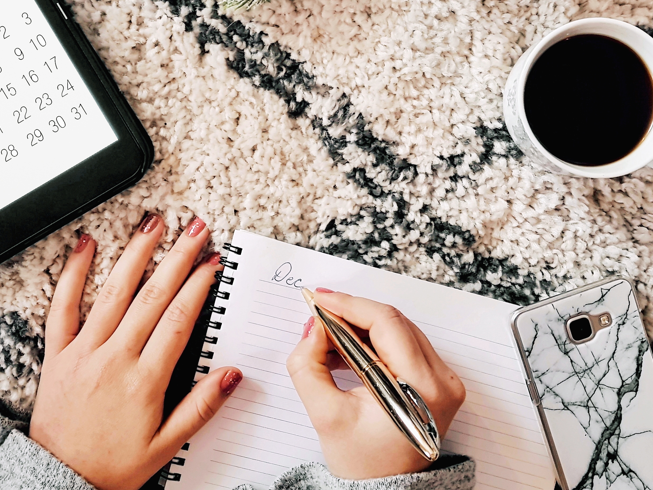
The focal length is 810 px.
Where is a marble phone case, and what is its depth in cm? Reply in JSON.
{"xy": [605, 416], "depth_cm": 45.1}
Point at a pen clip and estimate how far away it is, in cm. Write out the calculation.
Location: (421, 411)
Opposite edges: (399, 376), (440, 446)
Apparent span = √((440 − 399)² + (446 − 376)²) = 81 px
Physical span ≈ 4.1 cm
Depth = focal length × physical span / apparent span = 810 × 4.1 / 81 = 41.0 cm
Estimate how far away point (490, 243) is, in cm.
45.9
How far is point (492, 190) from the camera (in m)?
0.456
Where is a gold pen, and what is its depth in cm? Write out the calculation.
Location: (382, 384)
Opposite edges: (303, 289), (440, 453)
Apparent span = √((440 − 303)² + (453 − 289)²) = 214 px
Physical span ≈ 10.8 cm
Depth = focal length × physical span / apparent span = 810 × 10.8 / 214 = 40.9 cm
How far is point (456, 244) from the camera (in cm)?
45.9
